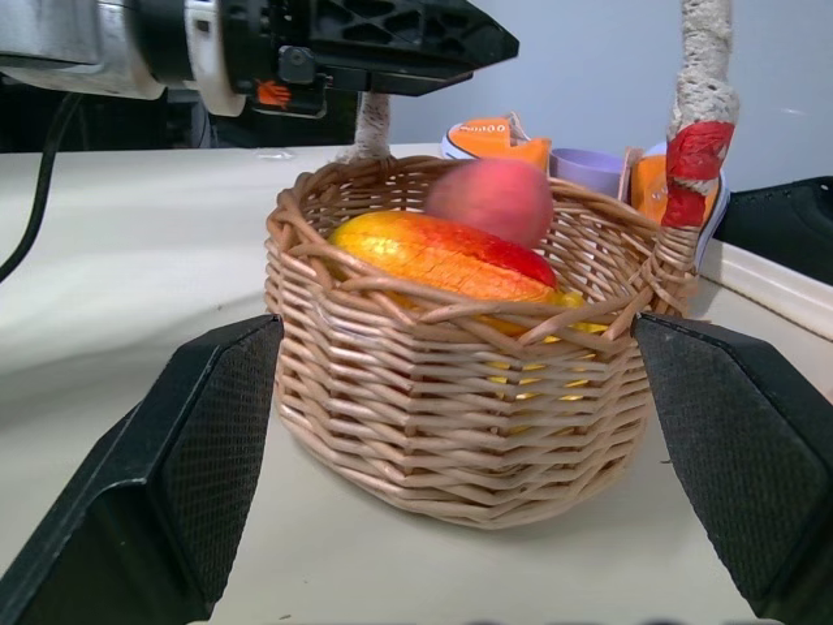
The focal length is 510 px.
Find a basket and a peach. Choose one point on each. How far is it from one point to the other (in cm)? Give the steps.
Basket: at (466, 423), depth ≈ 17.8 cm
Peach: at (499, 195), depth ≈ 27.6 cm
Difference in the image plane ≈ 10.5 cm
Depth difference = 27.6 − 17.8 = 9.8 cm
Distance = √(difference in the image plane² + depth difference²) = √(10.5² + 9.8²) = 14.4 cm
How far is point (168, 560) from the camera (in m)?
0.060
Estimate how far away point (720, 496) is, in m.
0.074
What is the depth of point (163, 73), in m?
0.185
